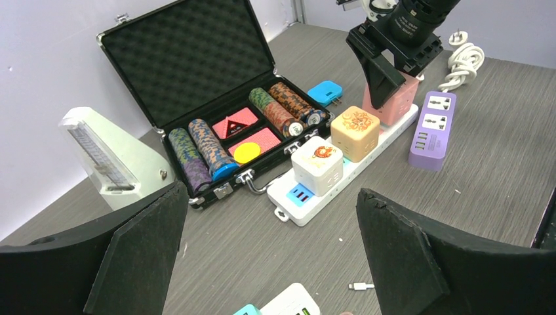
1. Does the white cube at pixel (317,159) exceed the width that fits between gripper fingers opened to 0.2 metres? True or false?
false
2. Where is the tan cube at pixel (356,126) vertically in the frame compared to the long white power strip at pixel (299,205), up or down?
up
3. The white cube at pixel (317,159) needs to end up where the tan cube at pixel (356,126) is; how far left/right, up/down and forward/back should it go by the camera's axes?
0.060 metres to the right, then 0.048 metres up, then 0.023 metres forward
